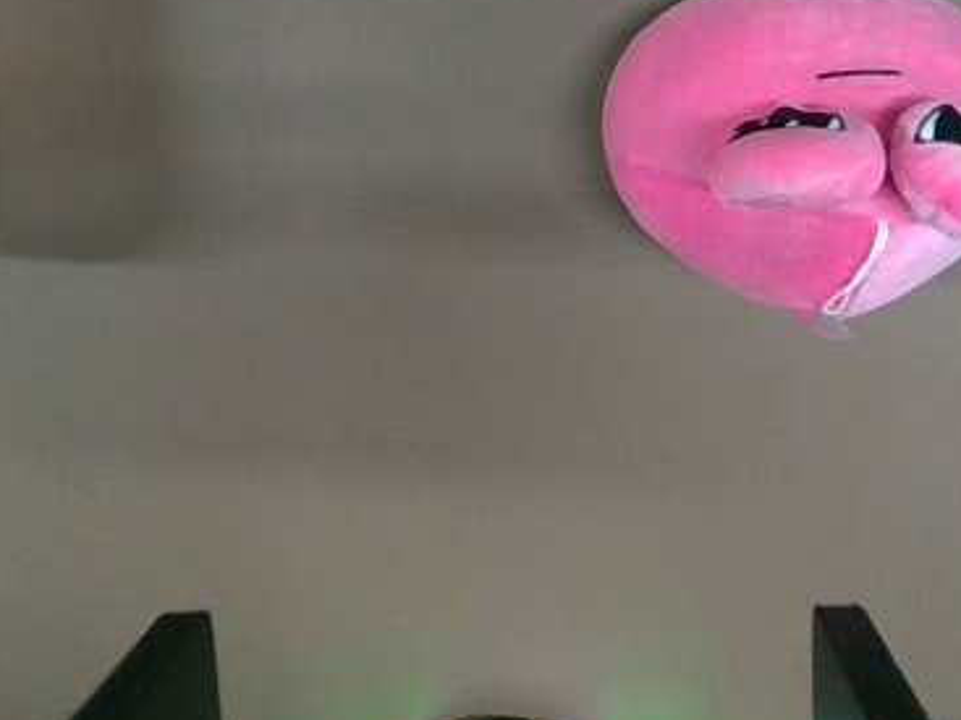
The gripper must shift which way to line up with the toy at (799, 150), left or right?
right

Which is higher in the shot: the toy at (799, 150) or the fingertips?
the toy at (799, 150)

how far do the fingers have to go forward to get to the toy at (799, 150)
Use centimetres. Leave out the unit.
19.0

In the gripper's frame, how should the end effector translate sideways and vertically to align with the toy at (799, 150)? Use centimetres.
right by 8.6 and up by 7.5

